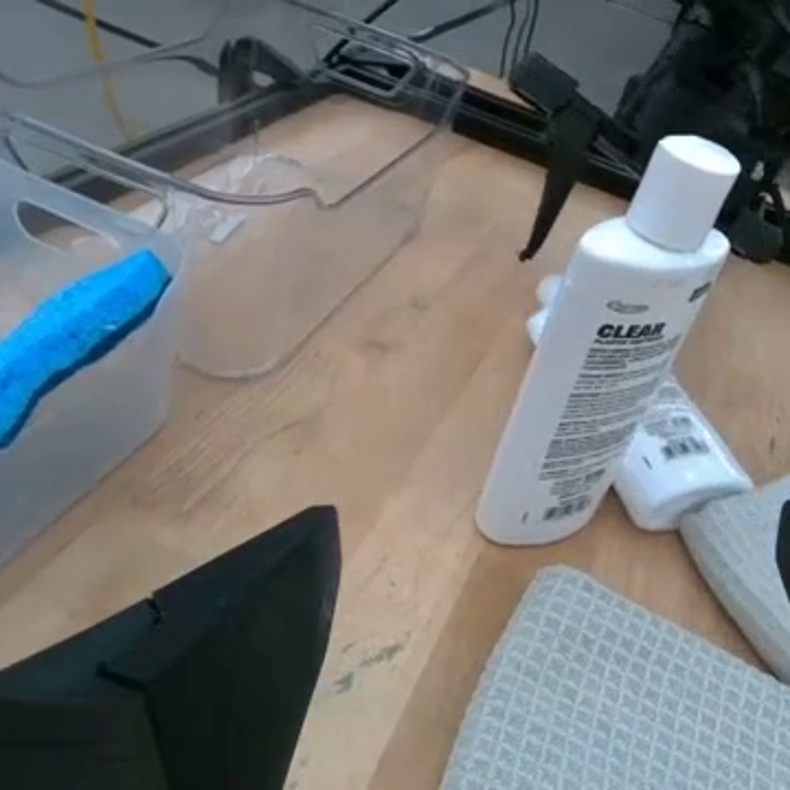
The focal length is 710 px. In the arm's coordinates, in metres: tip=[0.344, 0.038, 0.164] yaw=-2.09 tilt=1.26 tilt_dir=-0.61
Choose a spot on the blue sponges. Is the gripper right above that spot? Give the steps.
Blue sponges: pixel (9, 382)
Going straight down, the gripper lands: below the picture
Error right in the picture ≈ -0.146 m
Error up in the picture ≈ 0.109 m
Picture right, in the arm's axes = (cos(yaw), sin(yaw)) = (cos(-2.09), sin(-2.09)) = (-0.496, -0.868)
Picture up, in the arm's axes = (-sin(yaw), cos(yaw)) = (0.868, -0.496)
Move = error right × picture right + error up × picture up = -0.146 × (-0.496, -0.868) + 0.109 × (0.868, -0.496) = (0.167, 0.073) m
Goal = tip + move = (0.344, 0.038) + (0.167, 0.073) = (0.511, 0.111) m
Distance to move = √(0.167² + 0.073²) = 0.182 m
Lined up (within 0.02 m)? 0.182 ≥ 0.02, so no
